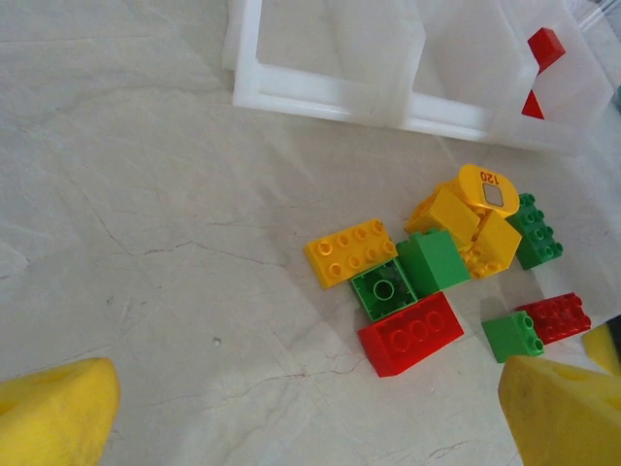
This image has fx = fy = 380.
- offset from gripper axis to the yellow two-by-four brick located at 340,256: Right 23 mm and down 52 mm
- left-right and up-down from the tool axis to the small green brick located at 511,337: Right 147 mm and down 111 mm
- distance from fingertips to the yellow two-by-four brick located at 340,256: 162 mm
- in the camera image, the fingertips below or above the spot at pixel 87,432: Above
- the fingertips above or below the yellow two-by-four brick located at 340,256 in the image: Below
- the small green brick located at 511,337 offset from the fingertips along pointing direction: 141 mm
